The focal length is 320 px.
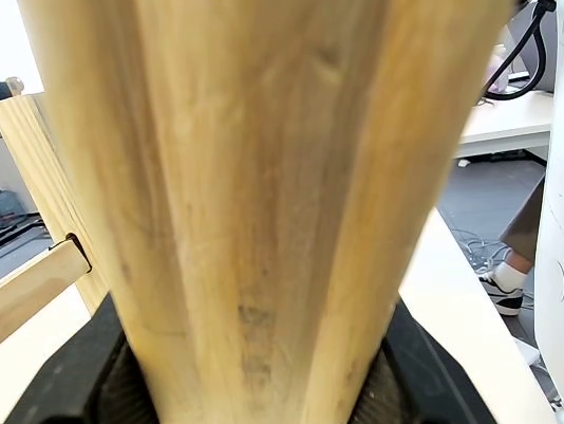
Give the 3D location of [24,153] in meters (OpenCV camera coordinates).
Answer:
(-0.186, -0.042, 0.225)

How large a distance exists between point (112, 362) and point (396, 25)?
6.6 cm

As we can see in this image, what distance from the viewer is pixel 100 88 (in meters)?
0.046

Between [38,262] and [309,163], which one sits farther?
[38,262]

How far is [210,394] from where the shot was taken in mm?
59

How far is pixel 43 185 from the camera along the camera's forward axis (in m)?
0.231

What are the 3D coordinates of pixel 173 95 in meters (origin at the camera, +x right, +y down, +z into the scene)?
(-0.016, -0.017, 0.048)

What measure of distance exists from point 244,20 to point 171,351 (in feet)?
0.173

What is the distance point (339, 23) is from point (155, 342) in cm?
5.6

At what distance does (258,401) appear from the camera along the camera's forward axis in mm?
60

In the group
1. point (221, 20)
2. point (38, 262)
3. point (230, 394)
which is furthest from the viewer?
point (38, 262)

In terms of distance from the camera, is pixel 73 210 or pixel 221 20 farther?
pixel 73 210

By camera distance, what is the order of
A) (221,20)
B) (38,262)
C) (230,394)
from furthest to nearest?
(38,262), (230,394), (221,20)

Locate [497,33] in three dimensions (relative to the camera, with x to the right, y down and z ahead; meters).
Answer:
(0.028, -0.023, 0.046)

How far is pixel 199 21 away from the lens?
39mm

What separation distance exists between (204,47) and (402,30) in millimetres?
24

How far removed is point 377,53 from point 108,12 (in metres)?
0.032

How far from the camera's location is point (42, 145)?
22.2 centimetres

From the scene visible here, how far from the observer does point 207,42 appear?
0.132 ft

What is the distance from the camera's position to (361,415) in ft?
0.209

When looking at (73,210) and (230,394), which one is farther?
(73,210)

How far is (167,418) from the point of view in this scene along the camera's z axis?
0.212 feet

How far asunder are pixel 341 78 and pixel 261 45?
1.7 centimetres
